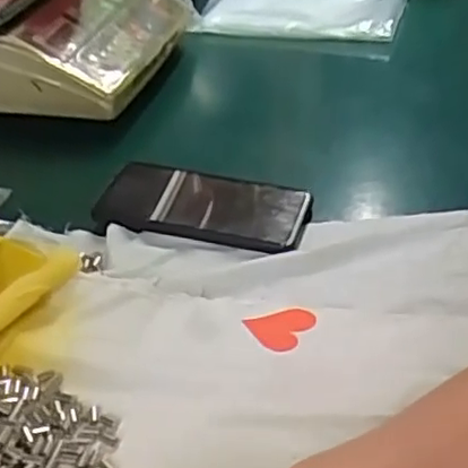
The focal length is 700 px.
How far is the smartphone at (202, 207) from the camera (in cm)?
55.7
